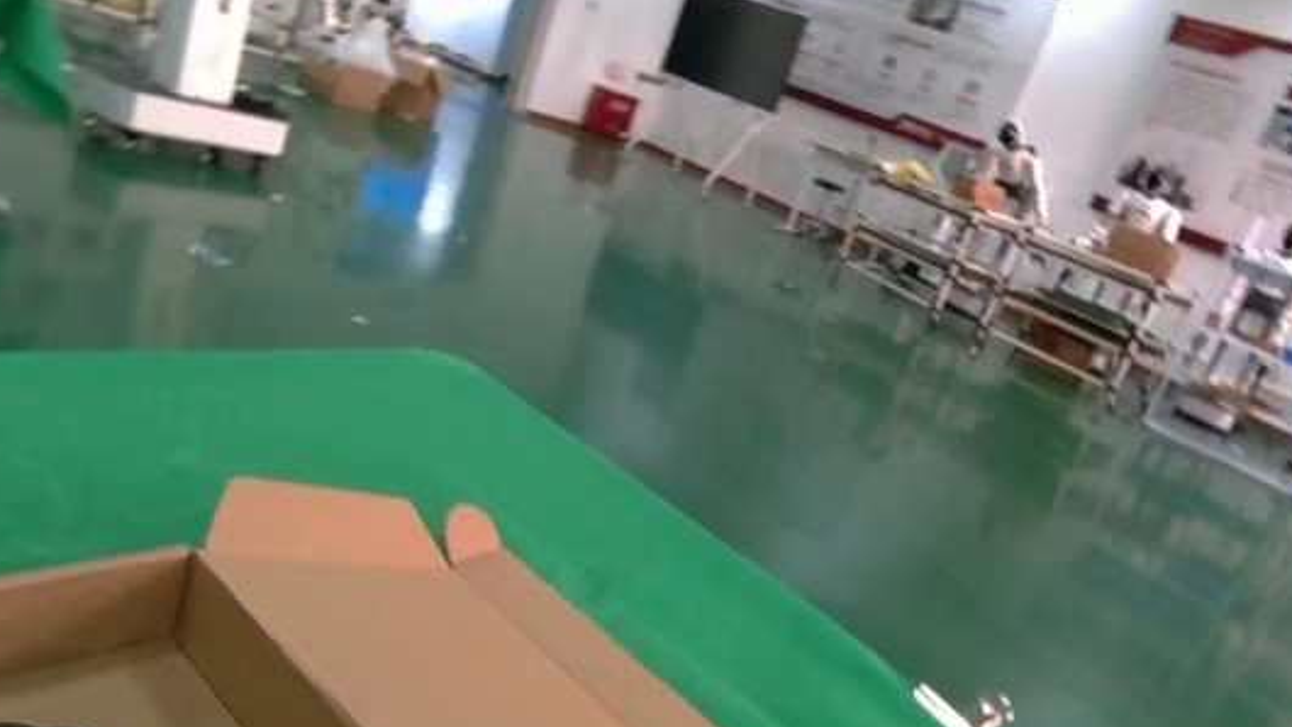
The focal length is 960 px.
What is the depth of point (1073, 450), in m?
3.832
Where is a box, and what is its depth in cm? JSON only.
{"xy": [1144, 252], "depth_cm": 455.3}
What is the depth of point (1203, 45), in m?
5.113
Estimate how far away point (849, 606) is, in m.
2.245
